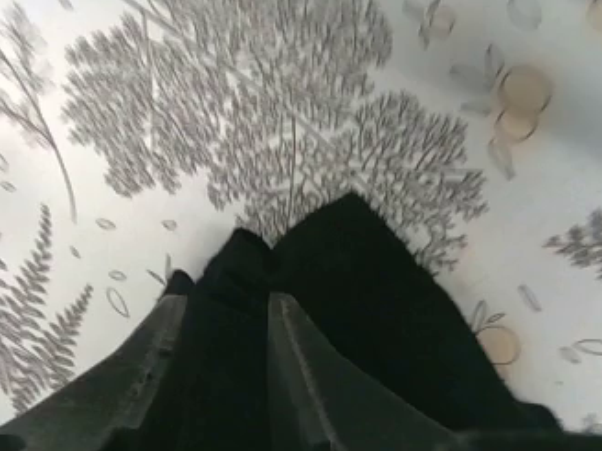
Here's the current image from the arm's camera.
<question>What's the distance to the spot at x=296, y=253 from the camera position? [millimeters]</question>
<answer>roughly 183 mm</answer>
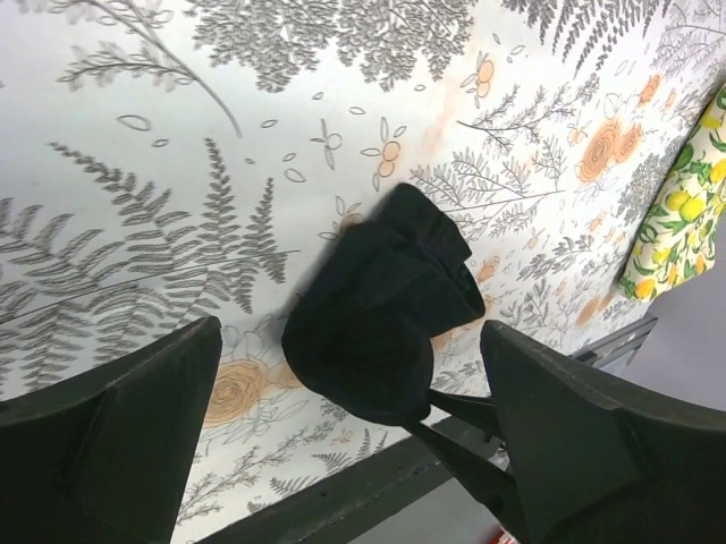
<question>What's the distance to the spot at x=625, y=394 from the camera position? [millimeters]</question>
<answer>roughly 84 mm</answer>
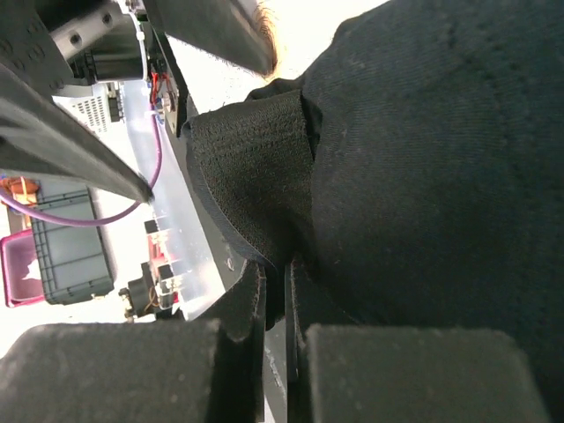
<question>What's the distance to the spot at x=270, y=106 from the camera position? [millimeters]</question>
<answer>roughly 115 mm</answer>
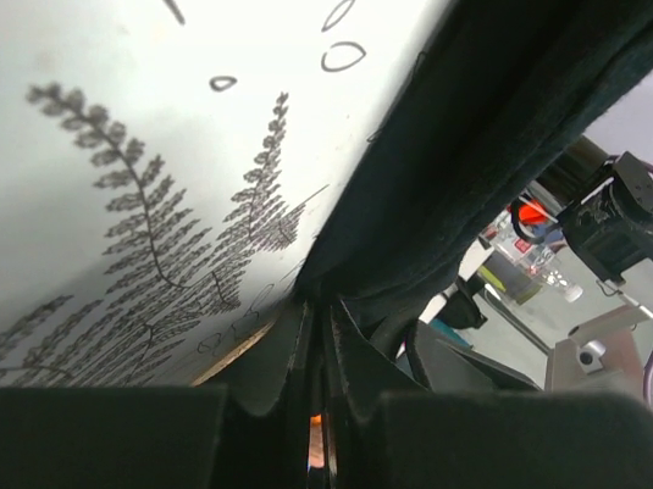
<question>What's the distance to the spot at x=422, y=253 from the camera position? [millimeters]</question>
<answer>roughly 123 mm</answer>
